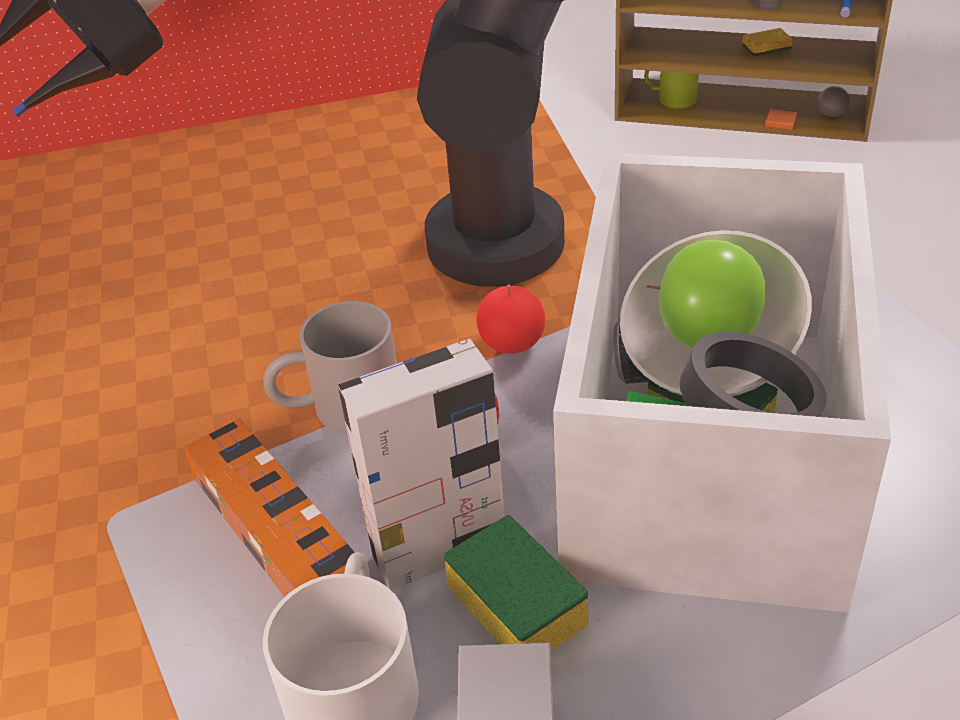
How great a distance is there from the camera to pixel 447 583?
82.9 centimetres

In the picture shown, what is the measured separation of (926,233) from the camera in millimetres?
2208

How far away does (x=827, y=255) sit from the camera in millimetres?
938

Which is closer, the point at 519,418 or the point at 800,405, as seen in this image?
the point at 800,405

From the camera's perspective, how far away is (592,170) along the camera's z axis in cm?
245.1

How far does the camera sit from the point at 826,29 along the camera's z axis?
9.370 feet

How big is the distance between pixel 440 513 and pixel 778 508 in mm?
228

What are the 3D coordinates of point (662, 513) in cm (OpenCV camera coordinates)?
(12.0, 10.1, 75.5)

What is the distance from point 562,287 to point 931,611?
444mm

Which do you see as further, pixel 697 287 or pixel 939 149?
pixel 939 149

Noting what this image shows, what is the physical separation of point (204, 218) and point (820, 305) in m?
0.630

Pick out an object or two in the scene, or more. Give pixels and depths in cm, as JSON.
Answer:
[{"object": "sponge", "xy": [516, 586], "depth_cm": 77.6}]

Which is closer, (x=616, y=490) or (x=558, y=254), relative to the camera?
(x=616, y=490)

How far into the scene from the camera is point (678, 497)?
0.742 meters

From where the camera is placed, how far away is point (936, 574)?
806 millimetres

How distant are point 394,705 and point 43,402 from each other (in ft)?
1.550

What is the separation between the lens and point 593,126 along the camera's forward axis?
2585 millimetres

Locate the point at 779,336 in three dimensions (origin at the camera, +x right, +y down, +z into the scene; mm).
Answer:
(223, -17, 854)
